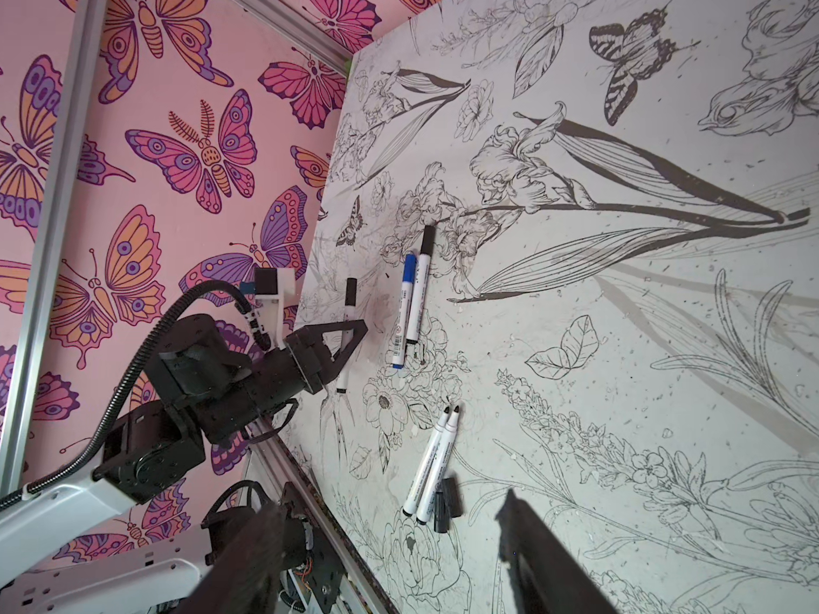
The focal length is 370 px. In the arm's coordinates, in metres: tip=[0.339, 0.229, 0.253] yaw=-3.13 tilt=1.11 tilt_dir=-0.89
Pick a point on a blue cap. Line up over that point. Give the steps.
Blue cap: at (409, 259)
Spot straight below the gripper: (669, 470)
Gap right in the image ~ -0.226 m
Gap up in the image ~ 0.223 m
Image right, in the arm's axes = (cos(yaw), sin(yaw)) = (cos(-3.13), sin(-3.13)) = (-1.000, -0.012)
Image up, in the arm's axes = (-sin(yaw), cos(yaw)) = (0.012, -1.000)
Move = gap right * image right + gap up * image up = -0.226 * (-1.000, -0.012) + 0.223 * (0.012, -1.000) = (0.229, -0.220) m
New position = tip + move = (0.339, 0.229) + (0.229, -0.220) = (0.568, 0.009) m
Length of the move = sqrt(0.229**2 + (-0.220)**2) = 0.318 m
Lined up to begin with (within 0.02 m)? 0.318 >= 0.02, so no
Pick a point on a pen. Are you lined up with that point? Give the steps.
Pen: at (441, 423)
Spot straight below the gripper: (669, 470)
Gap right in the image ~ -0.192 m
Gap up in the image ~ 0.034 m
Image right, in the arm's axes = (cos(yaw), sin(yaw)) = (cos(-3.13), sin(-3.13)) = (-1.000, -0.012)
Image up, in the arm's axes = (-sin(yaw), cos(yaw)) = (0.012, -1.000)
Move = gap right * image right + gap up * image up = -0.192 * (-1.000, -0.012) + 0.034 * (0.012, -1.000) = (0.192, -0.032) m
New position = tip + move = (0.339, 0.229) + (0.192, -0.032) = (0.531, 0.197) m
Length of the move = sqrt(0.192**2 + (-0.032)**2) = 0.195 m
Lined up (within 0.02 m)? 0.195 >= 0.02, so no
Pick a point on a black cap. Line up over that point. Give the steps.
Black cap: at (431, 230)
Spot straight below the gripper: (669, 470)
Gap right in the image ~ -0.191 m
Gap up in the image ~ 0.247 m
Image right, in the arm's axes = (cos(yaw), sin(yaw)) = (cos(-3.13), sin(-3.13)) = (-1.000, -0.012)
Image up, in the arm's axes = (-sin(yaw), cos(yaw)) = (0.012, -1.000)
Move = gap right * image right + gap up * image up = -0.191 * (-1.000, -0.012) + 0.247 * (0.012, -1.000) = (0.194, -0.245) m
New position = tip + move = (0.339, 0.229) + (0.194, -0.245) = (0.533, -0.016) m
Length of the move = sqrt(0.194**2 + (-0.245)**2) = 0.313 m
Lined up to begin with (within 0.02 m)? 0.313 >= 0.02, so no
